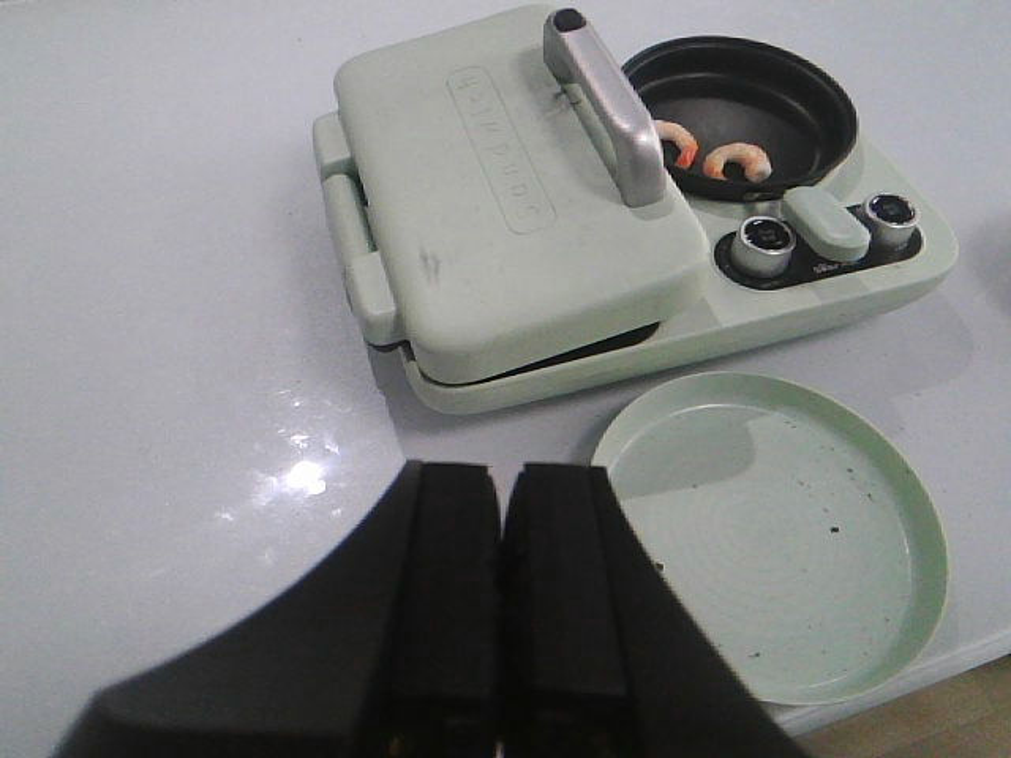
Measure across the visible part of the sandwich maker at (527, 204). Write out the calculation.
Real size ≈ 35.4 cm
Edge pixels: (338, 251), (855, 123)
Size in the image = √((855 − 338)² + (251 − 123)²) = 533 px
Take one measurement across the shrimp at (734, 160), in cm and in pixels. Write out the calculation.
Real size ≈ 4.2 cm
Edge pixels: (705, 158), (770, 164)
Size in the image = √((770 − 705)² + (164 − 158)²) = 65 px
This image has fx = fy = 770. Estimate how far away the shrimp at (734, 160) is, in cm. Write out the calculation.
Distance from the camera = focal length × real size ÷ size in the image = 770 × 4.2 ÷ 65 = 49.8 cm
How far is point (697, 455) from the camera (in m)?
0.448
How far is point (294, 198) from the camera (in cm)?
58.2
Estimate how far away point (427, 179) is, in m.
0.441
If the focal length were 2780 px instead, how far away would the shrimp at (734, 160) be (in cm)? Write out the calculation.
Distance from the camera = focal length × real size ÷ size in the image = 2780 × 4.2 ÷ 65 = 179.6 cm
